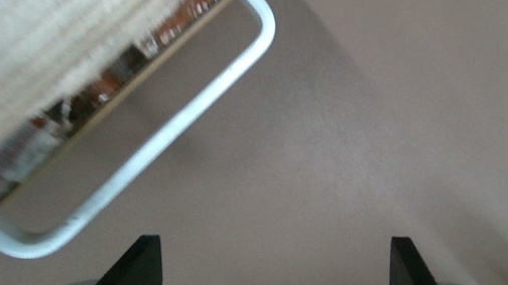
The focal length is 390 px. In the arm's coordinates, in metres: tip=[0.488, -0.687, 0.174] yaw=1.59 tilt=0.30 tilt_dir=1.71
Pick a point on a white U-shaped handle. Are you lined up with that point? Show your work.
White U-shaped handle: at (0, 232)
Going straight down, the gripper lands at: (226, 171)
Offset right in the picture ≈ -0.115 m
Offset up in the picture ≈ 0.010 m (measured in the arm's xy plane; from this camera angle, the point appears below the landing spot)
Picture right, in the arm's axes = (cos(yaw), sin(yaw)) = (cos(1.59), sin(1.59)) = (-0.019, 1.000)
Picture up, in the arm's axes = (-sin(yaw), cos(yaw)) = (-1.000, -0.019)
Move = offset right · picture right + offset up · picture up = -0.115 · (-0.019, 1.000) + 0.010 · (-1.000, -0.019) = (-0.008, -0.115) m
New position = tip + move = (0.488, -0.687) + (-0.008, -0.115) = (0.480, -0.802) m
Distance to move = √((-0.008)² + (-0.115)²) = 0.115 m
Lined up (within 0.02 m)? 0.115 ≥ 0.02, so no
